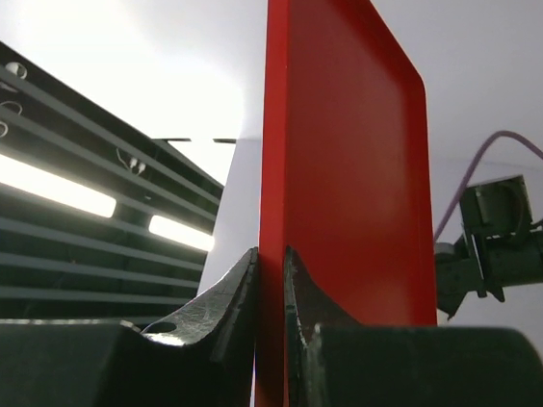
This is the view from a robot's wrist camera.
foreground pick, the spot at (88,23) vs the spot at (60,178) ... The spot at (88,23)
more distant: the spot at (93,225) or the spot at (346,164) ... The spot at (93,225)
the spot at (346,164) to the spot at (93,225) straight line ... 8 feet
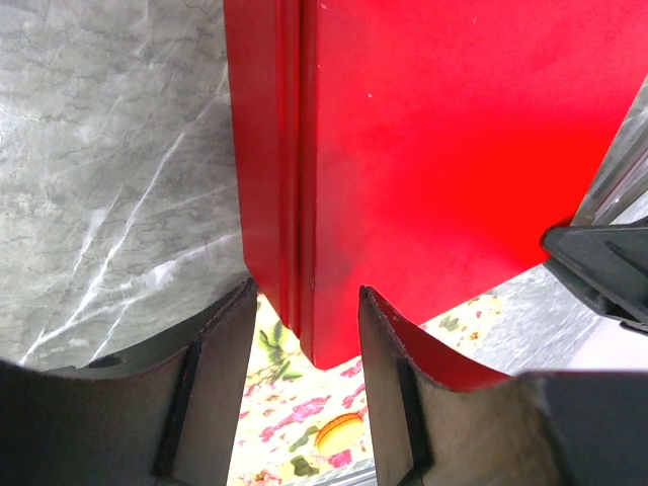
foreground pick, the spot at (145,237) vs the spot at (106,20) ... The spot at (106,20)
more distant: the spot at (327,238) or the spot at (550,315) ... The spot at (550,315)
